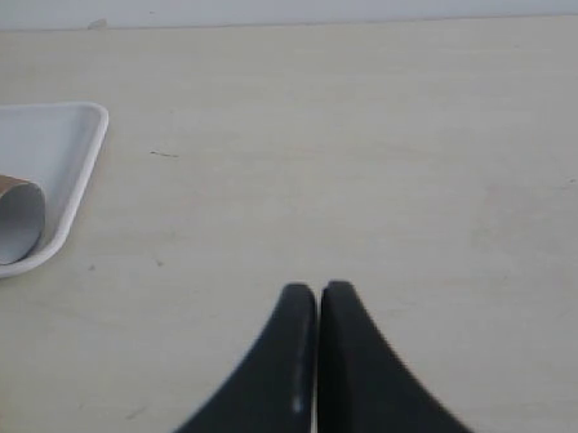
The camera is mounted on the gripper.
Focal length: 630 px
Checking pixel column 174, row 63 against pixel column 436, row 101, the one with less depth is pixel column 436, row 101.
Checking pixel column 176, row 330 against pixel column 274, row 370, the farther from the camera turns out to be pixel column 176, row 330.
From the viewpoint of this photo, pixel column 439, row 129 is 484 millimetres away.
